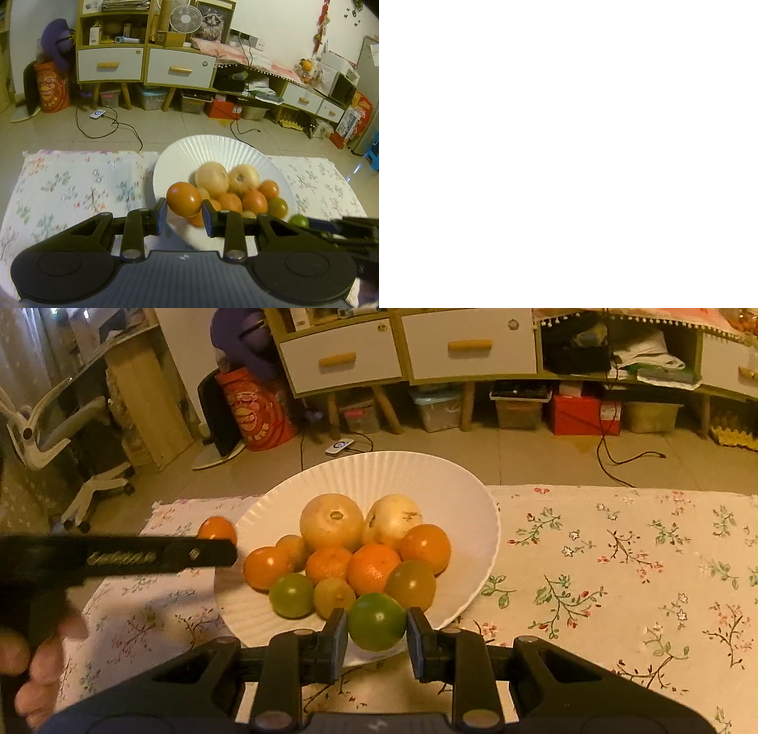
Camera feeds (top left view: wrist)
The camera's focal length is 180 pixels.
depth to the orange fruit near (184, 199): 146 mm
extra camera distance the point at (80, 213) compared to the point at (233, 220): 99 mm
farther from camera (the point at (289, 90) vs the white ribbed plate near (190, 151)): the point at (289, 90)
